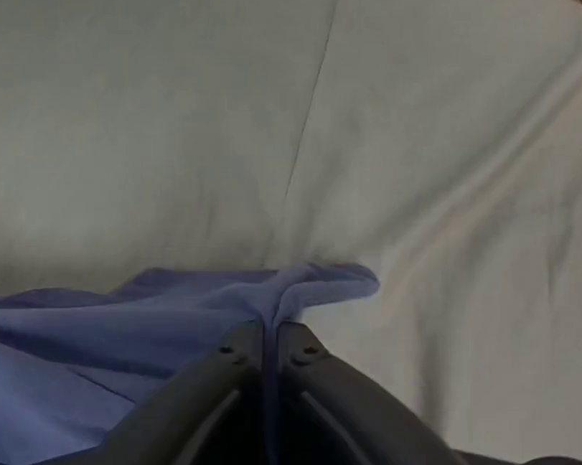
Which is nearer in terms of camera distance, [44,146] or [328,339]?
[328,339]

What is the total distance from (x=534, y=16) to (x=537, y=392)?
1.387 ft

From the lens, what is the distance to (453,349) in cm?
24.8

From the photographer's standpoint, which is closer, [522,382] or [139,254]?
[522,382]

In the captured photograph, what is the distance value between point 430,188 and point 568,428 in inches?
8.01

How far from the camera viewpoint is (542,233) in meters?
0.28

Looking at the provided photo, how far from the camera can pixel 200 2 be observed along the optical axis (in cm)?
44.5

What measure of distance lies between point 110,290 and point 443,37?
39.9 cm

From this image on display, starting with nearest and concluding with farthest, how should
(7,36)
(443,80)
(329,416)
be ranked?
(329,416) < (443,80) < (7,36)

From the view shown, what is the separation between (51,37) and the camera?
44.8cm

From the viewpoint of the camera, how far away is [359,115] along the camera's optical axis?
0.34 metres

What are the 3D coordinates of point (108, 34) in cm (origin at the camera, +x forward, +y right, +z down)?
(43.2, -22.9, -24.0)

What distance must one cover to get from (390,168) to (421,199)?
36mm

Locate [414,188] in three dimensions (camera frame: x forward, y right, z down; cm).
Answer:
(30.3, 9.5, -3.2)

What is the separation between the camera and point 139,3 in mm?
459

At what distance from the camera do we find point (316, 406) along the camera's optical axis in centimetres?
7.9

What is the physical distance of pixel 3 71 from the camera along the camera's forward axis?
1.398 feet

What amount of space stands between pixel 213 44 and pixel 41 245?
0.887ft

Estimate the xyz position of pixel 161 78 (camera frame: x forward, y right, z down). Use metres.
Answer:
(0.383, -0.134, -0.155)

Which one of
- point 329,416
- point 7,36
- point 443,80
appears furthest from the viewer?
point 7,36

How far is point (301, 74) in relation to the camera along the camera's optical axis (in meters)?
0.37

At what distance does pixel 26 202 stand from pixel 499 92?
0.46 meters

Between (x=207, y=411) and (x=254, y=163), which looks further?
(x=254, y=163)
